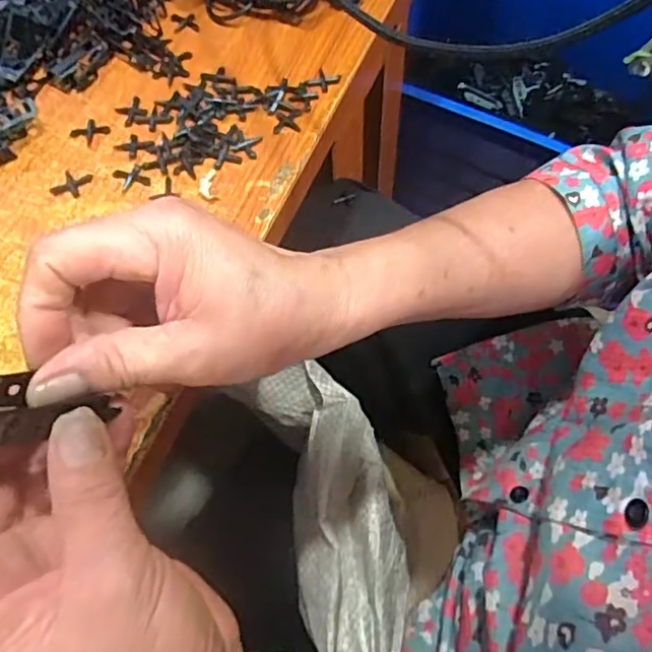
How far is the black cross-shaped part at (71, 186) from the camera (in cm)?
36.0
